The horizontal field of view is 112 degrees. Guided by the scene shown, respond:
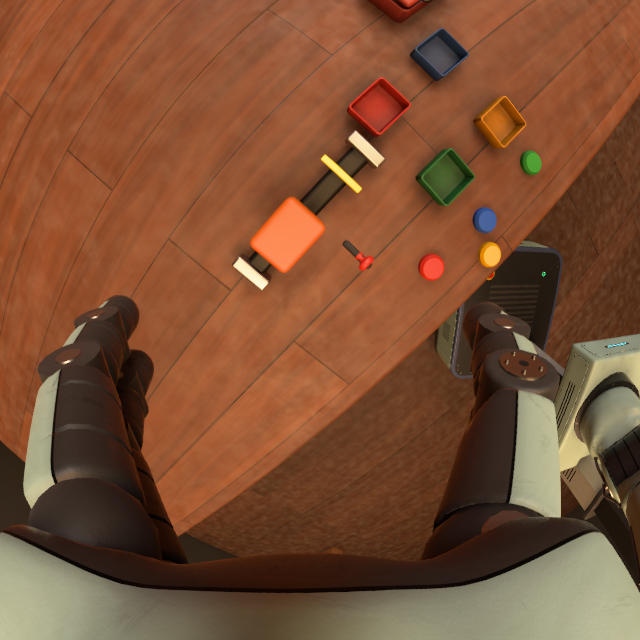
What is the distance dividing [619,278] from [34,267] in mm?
2510

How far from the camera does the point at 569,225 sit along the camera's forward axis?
1254 millimetres

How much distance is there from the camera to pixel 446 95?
390 millimetres

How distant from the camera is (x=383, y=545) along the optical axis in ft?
7.120

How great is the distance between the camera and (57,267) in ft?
1.509

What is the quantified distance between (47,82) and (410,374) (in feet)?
5.422

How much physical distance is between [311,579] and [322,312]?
493 mm

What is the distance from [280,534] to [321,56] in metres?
2.572

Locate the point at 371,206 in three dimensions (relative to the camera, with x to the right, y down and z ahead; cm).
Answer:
(7.5, -16.6, 45.7)

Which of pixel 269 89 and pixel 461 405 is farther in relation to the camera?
pixel 461 405

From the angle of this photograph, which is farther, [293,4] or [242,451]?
[242,451]

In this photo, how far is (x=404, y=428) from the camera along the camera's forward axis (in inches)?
65.16

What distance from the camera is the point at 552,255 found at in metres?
1.047

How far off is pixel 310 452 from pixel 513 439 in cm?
177.2

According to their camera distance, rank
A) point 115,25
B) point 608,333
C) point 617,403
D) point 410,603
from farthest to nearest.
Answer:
point 608,333 > point 617,403 > point 115,25 > point 410,603

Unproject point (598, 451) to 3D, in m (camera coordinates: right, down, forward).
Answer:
(0.524, 0.247, 0.425)

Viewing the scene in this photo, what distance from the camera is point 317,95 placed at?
15.35 inches

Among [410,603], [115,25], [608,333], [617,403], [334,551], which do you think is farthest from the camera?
[334,551]

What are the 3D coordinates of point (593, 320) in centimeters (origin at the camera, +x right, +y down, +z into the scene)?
(161.4, 0.3, 146.9)

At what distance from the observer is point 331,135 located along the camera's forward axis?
415 millimetres

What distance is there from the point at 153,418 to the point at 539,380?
0.676 m

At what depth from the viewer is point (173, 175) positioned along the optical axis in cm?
42.3

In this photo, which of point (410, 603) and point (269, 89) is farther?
point (269, 89)
